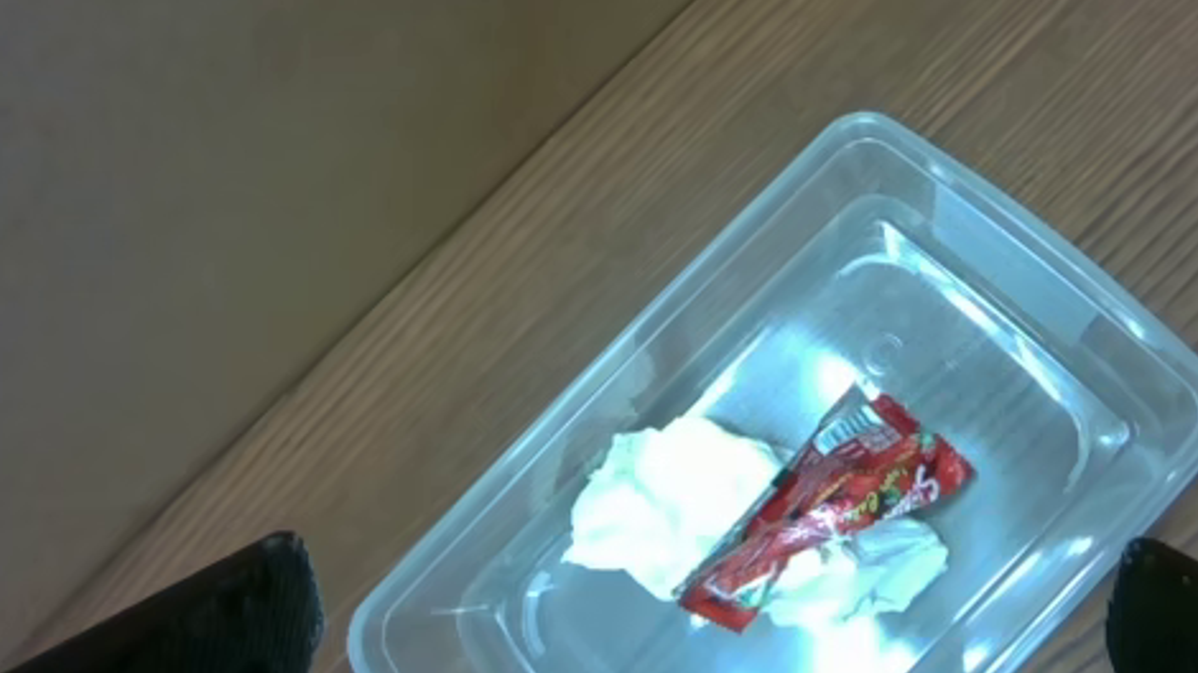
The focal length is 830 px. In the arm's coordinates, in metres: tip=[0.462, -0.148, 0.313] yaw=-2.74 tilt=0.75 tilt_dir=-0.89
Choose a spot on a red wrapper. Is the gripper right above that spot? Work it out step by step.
Red wrapper: pixel (878, 467)
Where the gripper would land: (879, 535)
Error right in the picture ≈ 0.001 m
Error up in the picture ≈ 0.028 m
Picture right, in the arm's axes = (cos(yaw), sin(yaw)) = (cos(-2.74), sin(-2.74)) = (-0.920, -0.391)
Picture up, in the arm's axes = (-sin(yaw), cos(yaw)) = (0.391, -0.920)
Move = error right × picture right + error up × picture up = 0.001 × (-0.920, -0.391) + 0.028 × (0.391, -0.920) = (0.010, -0.026) m
Goal = tip + move = (0.462, -0.148) + (0.010, -0.026) = (0.472, -0.174) m
Distance to move = √(0.010² + (-0.026)²) = 0.028 m
Lined up (within 0.02 m)? 0.028 ≥ 0.02, so no
